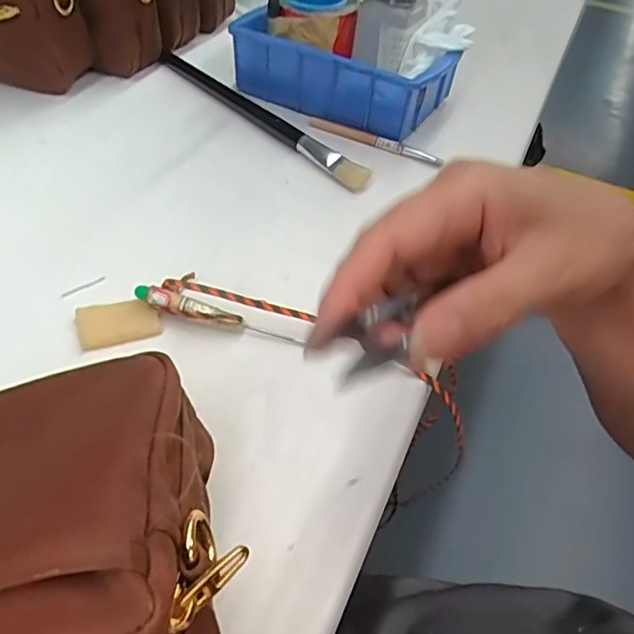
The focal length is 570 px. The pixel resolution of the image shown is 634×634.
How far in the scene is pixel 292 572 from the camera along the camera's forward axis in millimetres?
257

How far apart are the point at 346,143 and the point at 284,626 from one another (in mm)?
400

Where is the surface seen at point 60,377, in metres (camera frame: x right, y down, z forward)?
(-0.097, 0.023, 0.216)

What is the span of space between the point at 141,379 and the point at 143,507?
0.054 meters

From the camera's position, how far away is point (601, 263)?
0.663 ft

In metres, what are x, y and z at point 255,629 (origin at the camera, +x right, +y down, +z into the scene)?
(-0.026, 0.130, 0.237)

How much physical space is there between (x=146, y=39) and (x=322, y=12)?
0.588ft

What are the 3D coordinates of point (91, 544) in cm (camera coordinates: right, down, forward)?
(-5.8, 5.8, 14.6)

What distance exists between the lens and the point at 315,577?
257mm

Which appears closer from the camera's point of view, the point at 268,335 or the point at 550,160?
the point at 268,335

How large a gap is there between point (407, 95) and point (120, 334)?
30.7 cm

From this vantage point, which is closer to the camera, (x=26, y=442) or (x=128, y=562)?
(x=128, y=562)

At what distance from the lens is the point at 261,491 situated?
0.923 feet

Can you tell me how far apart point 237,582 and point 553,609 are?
0.293 m

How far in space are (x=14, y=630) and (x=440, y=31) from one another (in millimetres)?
543

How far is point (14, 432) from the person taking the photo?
187mm

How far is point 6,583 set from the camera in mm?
140

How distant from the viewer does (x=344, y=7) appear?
0.556 metres

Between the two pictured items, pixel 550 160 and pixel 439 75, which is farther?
pixel 550 160

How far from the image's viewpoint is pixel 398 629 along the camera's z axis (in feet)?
1.433

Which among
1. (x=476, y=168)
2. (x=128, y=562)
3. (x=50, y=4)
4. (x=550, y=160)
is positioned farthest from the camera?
(x=550, y=160)

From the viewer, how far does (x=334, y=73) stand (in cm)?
49.5

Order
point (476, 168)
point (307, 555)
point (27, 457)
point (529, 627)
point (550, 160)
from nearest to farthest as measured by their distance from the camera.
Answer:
point (27, 457), point (476, 168), point (307, 555), point (529, 627), point (550, 160)
